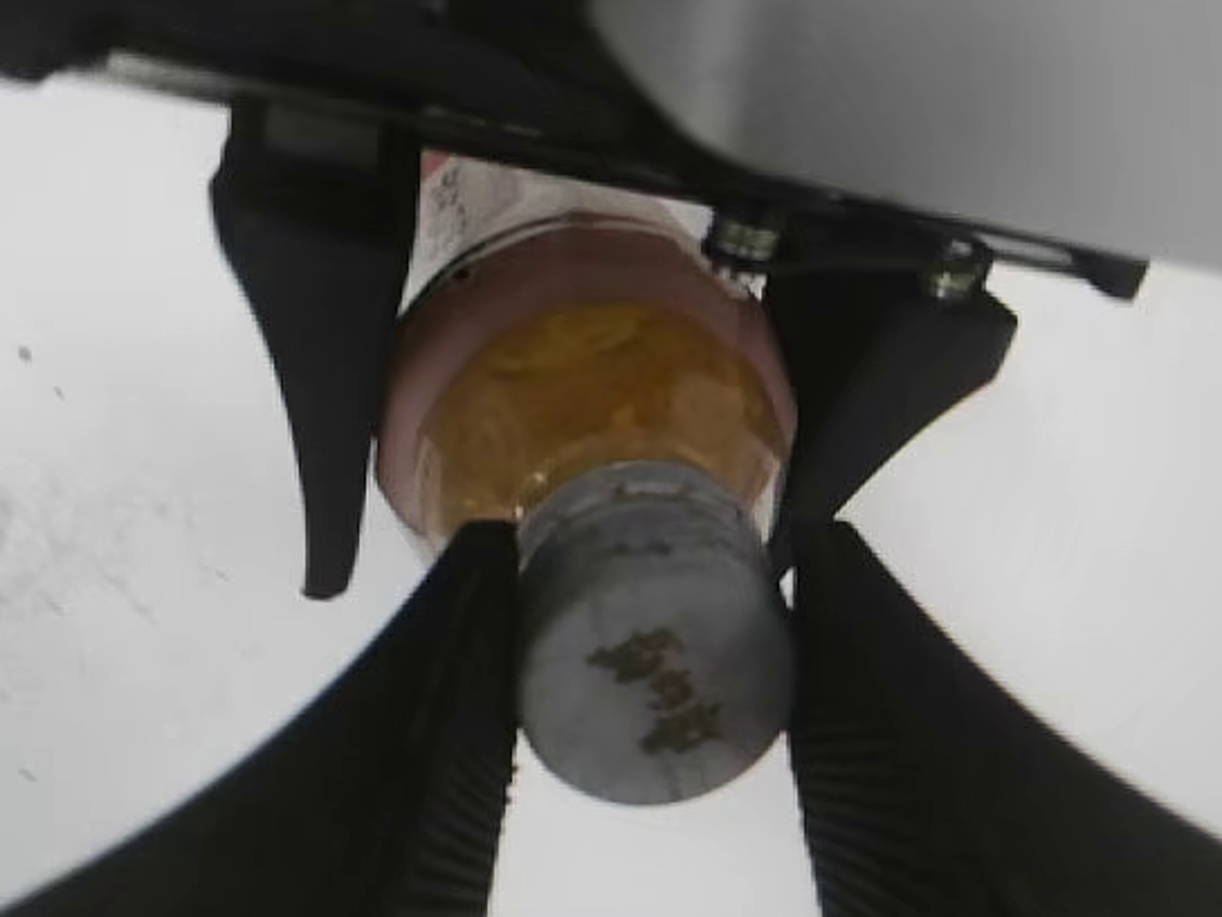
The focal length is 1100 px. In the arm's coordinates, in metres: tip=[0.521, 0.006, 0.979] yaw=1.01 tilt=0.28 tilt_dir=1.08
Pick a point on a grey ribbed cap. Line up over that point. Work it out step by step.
Grey ribbed cap: pixel (654, 659)
Going straight down, the gripper lands at: (659, 612)
Error right in the image ≈ -0.006 m
Error up in the image ≈ 0.010 m (measured in the arm's xy plane; from this camera angle, the point appears below the landing spot)
Image right, in the arm's axes = (cos(yaw), sin(yaw)) = (cos(1.01), sin(1.01)) = (0.532, 0.847)
Image up, in the arm's axes = (-sin(yaw), cos(yaw)) = (-0.847, 0.532)
Move = error right × image right + error up × image up = -0.006 × (0.532, 0.847) + 0.010 × (-0.847, 0.532) = (-0.012, 0.000) m
Target = tip + move = (0.521, 0.006) + (-0.012, 0.000) = (0.509, 0.006) m
Length of the move = √((-0.012)² + 0.000²) = 0.012 m
Lined up before the move (within 0.02 m)? 0.012 < 0.02, so yes
